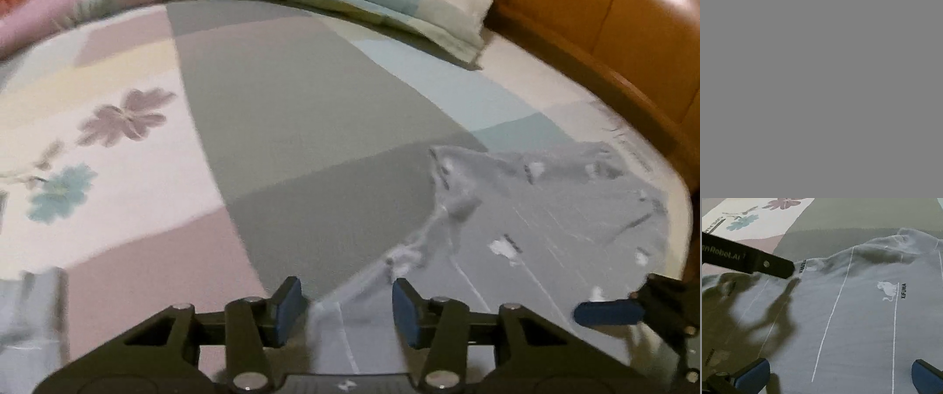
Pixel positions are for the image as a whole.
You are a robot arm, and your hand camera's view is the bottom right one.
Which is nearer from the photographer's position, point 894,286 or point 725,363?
point 725,363

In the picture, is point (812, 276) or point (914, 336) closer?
point (914, 336)

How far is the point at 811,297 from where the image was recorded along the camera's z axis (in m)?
0.21

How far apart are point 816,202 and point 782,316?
11.38 inches

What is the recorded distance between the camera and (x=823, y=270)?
0.748ft

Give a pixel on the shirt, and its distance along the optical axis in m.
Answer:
(907, 319), 0.169 m

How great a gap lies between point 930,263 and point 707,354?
0.783 ft

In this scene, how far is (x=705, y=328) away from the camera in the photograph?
20.9cm

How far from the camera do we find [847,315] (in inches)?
7.24

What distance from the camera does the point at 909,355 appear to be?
5.76 inches

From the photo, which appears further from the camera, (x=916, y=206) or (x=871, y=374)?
(x=916, y=206)

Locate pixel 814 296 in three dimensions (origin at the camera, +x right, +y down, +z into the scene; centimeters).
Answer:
(-0.7, 0.0, 20.8)

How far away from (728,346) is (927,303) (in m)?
0.18

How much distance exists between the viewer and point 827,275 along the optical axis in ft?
0.73

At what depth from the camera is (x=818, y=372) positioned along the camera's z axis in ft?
0.50

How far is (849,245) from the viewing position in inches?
10.48

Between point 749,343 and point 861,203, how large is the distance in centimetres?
29.7

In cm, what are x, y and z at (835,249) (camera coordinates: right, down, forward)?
(1.6, -5.7, 26.5)
